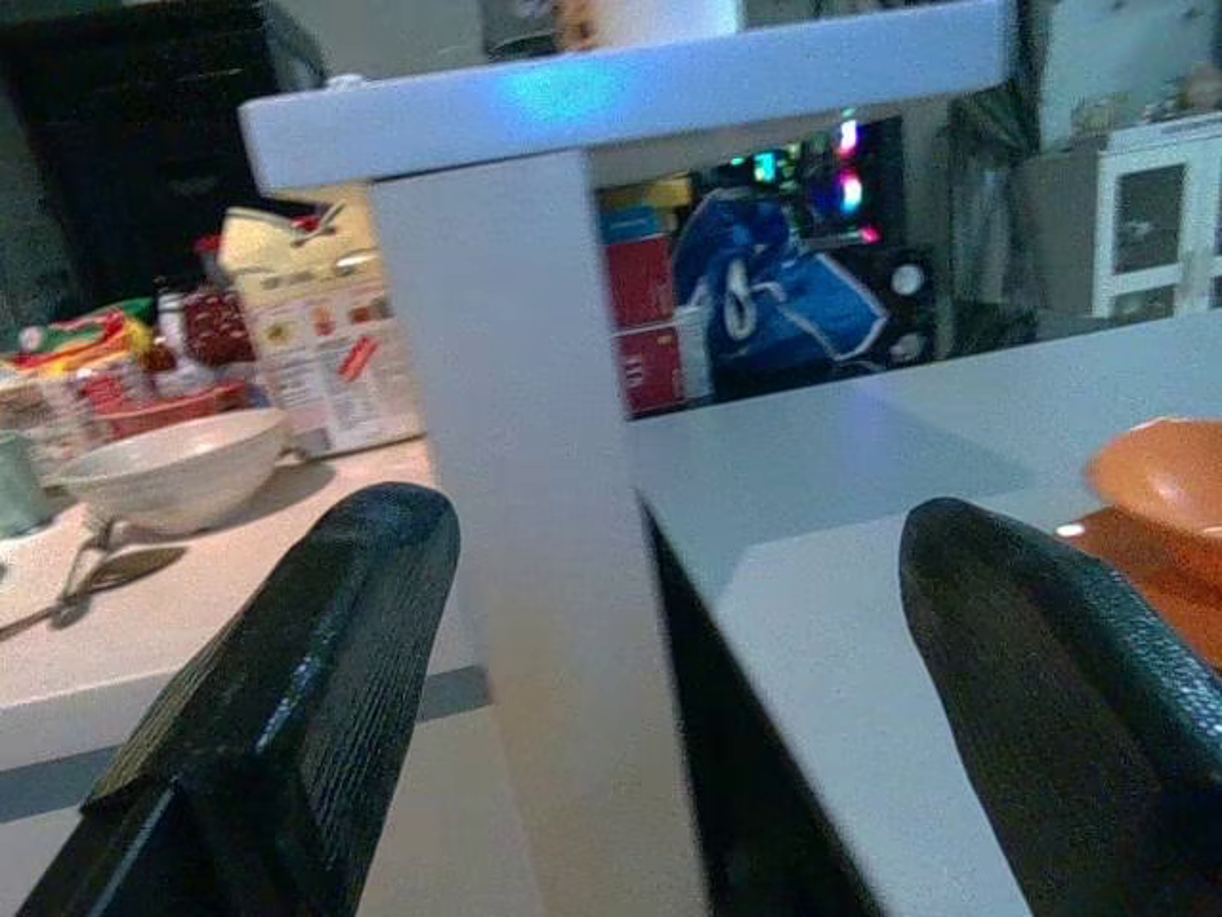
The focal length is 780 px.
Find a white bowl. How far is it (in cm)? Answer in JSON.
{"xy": [176, 478], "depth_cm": 50.1}
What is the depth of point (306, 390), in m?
0.65
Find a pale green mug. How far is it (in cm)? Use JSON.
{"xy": [23, 501], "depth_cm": 62.3}
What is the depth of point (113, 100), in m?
0.81
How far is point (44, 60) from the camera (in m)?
0.80
